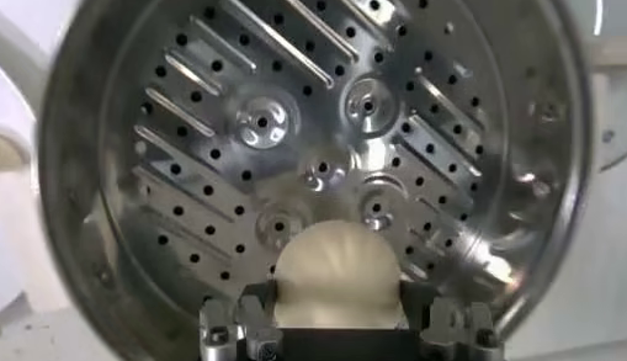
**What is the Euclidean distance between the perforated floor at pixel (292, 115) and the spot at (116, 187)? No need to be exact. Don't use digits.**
one hundred twenty millimetres

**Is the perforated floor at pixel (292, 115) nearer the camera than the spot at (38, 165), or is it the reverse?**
the spot at (38, 165)

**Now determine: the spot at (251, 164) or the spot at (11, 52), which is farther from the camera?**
the spot at (11, 52)

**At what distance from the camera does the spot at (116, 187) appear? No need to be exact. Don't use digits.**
two hundred fifty millimetres

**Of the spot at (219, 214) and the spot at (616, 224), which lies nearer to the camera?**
the spot at (219, 214)

